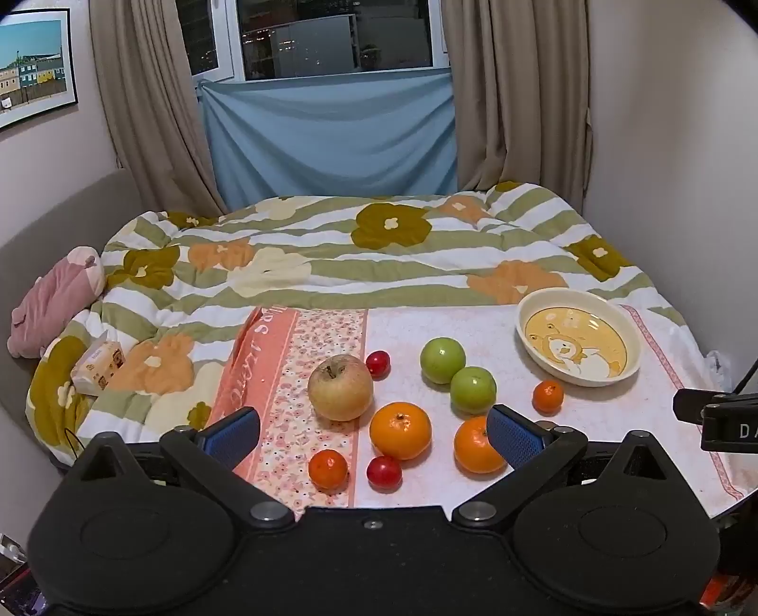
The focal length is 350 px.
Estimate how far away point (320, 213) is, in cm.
123.7
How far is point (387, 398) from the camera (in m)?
0.416
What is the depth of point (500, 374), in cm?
42.8
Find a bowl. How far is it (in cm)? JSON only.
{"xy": [582, 339], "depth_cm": 45.3}
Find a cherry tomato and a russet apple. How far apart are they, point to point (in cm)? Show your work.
Cherry tomato: at (548, 394), depth ≈ 36.2 cm
Russet apple: at (340, 385), depth ≈ 35.8 cm
Offset in the image plane ≈ 23.3 cm
Depth offset = 36.2 − 35.8 = 0.4 cm
Total distance = √(offset in the image plane² + depth offset²) = √(23.3² + 0.4²) = 23.3 cm
